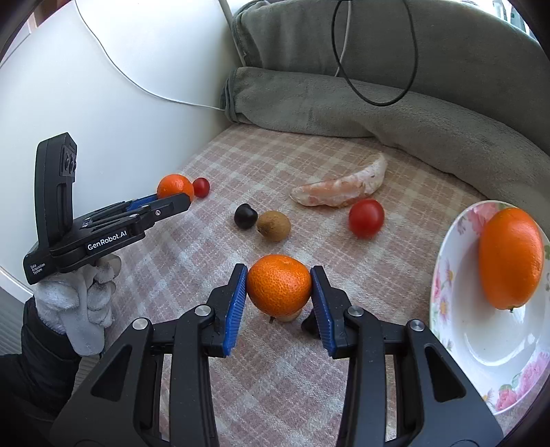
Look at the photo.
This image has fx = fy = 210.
From the lens, the tangerine is about 4.0 inches away.
In reality, the tangerine is 1.4 inches wide.
From the camera's viewpoint, the farther of the flowered white plate and the brown kiwi-like fruit is the brown kiwi-like fruit.
A gripper closing on the dark plum needs an opening of about 1.0 inches.
The distance from the peeled citrus segment located at (x=340, y=191) to the brown kiwi-like fruit located at (x=274, y=225) is 2.7 inches.
